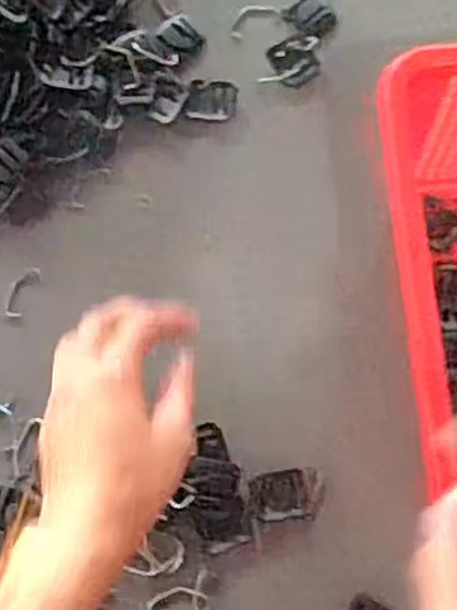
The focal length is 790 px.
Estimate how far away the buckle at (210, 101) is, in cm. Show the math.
Edge pixels: (183, 105), (236, 105)
Physical size ≈ 3.7 cm
Apparent size = 236 - 183 = 53 px
Distance = focal length × physical size / apparent size = 790 × 3.7 / 53 = 55.2 cm
